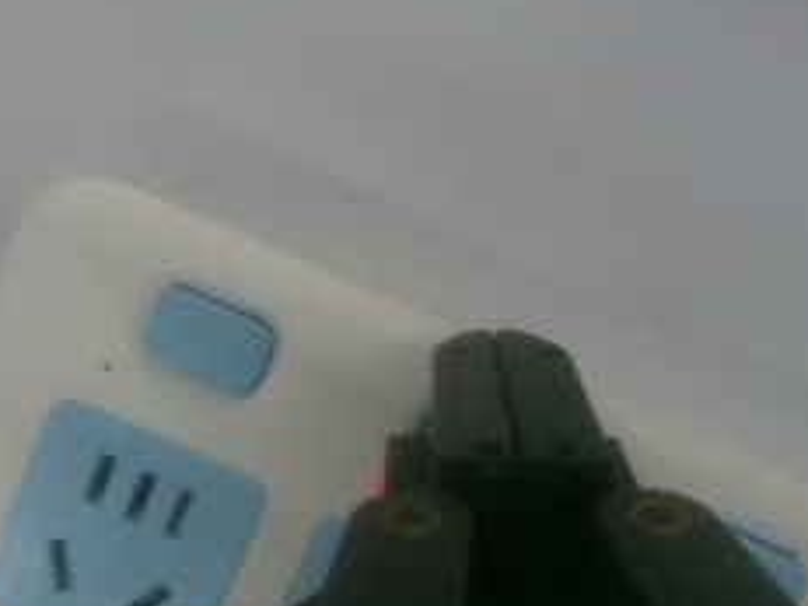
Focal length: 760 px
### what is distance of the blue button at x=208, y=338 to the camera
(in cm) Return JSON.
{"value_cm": 10.9}

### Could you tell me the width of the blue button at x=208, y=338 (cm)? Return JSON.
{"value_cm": 1.2}

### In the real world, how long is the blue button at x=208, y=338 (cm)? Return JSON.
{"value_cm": 1.8}

